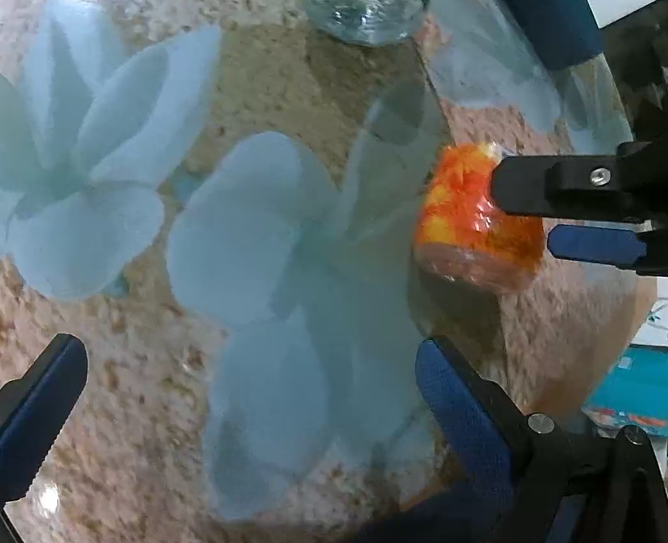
Is it the spot at pixel column 218, row 137 or the spot at pixel column 400, row 436 that's farther from the camera?
the spot at pixel column 400, row 436
the depth at the spot at pixel column 472, row 240?
6.2 inches
What depth would a depth sensor at the camera report for the spot at pixel column 442, row 192?
6.7 inches
